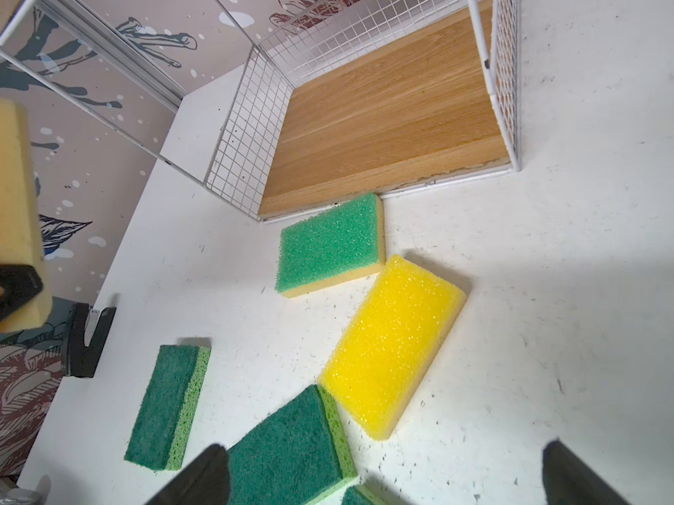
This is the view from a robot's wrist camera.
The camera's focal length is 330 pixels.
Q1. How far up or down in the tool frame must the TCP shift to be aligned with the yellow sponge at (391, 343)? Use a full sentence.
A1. The up/down move of the end effector in its own frame that lines it up with the yellow sponge at (391, 343) is 7.1 centimeters down.

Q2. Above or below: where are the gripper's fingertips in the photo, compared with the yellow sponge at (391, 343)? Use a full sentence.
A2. The gripper's fingertips appear below the yellow sponge at (391, 343) in the photo.

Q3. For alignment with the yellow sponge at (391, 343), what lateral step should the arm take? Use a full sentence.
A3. Measured sideways from the fingers, the position of the yellow sponge at (391, 343) is 0.8 centimeters right.

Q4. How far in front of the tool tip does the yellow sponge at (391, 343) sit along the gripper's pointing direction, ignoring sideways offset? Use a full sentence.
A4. The forward distance from the fingertips along the gripper's pointing direction to the yellow sponge at (391, 343) is 13.6 centimeters.

